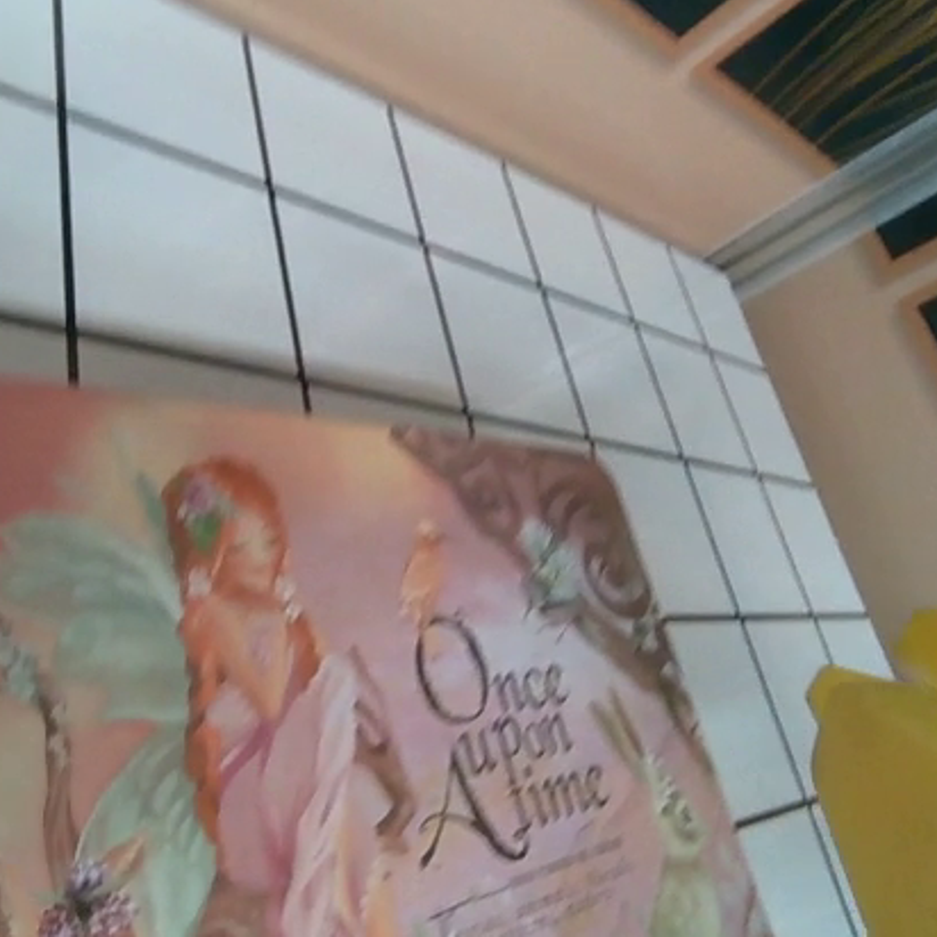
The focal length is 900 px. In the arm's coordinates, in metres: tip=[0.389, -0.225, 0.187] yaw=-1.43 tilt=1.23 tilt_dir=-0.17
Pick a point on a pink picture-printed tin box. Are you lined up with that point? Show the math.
Pink picture-printed tin box: at (262, 674)
Where the gripper would land if lowered vertically: (25, 851)
Gap right in the picture ≈ 0.043 m
Gap up in the picture ≈ 0.040 m
Picture right, in the arm's axes = (cos(yaw), sin(yaw)) = (cos(-1.43), sin(-1.43)) = (0.140, -0.990)
Picture up, in the arm's axes = (-sin(yaw), cos(yaw)) = (0.990, 0.140)
Move = gap right × picture right + gap up × picture up = 0.043 × (0.140, -0.990) + 0.040 × (0.990, 0.140) = (0.046, -0.037) m
New position = tip + move = (0.389, -0.225) + (0.046, -0.037) = (0.435, -0.262) m
Length of the move = √(0.046² + (-0.037)²) = 0.059 m
Lined up (within 0.02 m)? 0.059 ≥ 0.02, so no
